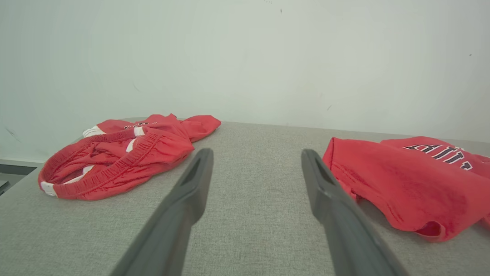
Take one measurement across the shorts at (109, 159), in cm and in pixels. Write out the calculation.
Actual size ≈ 26.3 cm
Edges: (44, 192), (194, 117)
Size in pixels = sqrt((194 - 44)^2 + (192 - 117)^2) = 168 px
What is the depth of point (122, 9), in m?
0.567
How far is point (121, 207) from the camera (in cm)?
26.2
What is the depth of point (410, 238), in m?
0.244
